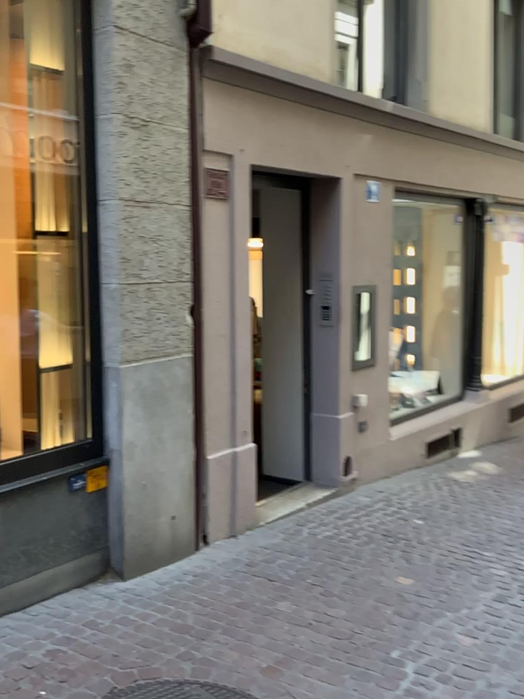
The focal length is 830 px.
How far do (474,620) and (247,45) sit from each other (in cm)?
336

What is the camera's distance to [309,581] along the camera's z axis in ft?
14.2

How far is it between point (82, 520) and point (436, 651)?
5.88ft

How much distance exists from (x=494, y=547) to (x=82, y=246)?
2.97m

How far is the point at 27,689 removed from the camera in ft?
10.1

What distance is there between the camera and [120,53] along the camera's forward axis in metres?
4.05

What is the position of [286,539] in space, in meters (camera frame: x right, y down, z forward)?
(0.14, 1.12, 4.97)

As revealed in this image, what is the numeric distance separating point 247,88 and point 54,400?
2.16 meters

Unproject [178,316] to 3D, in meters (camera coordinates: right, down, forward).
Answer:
(-0.46, -0.18, 4.51)

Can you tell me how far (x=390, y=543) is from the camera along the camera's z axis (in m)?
4.97

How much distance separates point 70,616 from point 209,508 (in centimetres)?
127

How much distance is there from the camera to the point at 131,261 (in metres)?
4.21

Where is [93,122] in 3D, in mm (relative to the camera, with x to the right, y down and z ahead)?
(-839, -1126, 4050)

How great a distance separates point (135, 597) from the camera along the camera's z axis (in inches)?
159

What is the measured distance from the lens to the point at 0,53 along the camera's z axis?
14.5ft

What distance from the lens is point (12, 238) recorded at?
4.50 meters

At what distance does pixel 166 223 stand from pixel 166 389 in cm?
89

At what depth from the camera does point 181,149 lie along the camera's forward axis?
4.48m
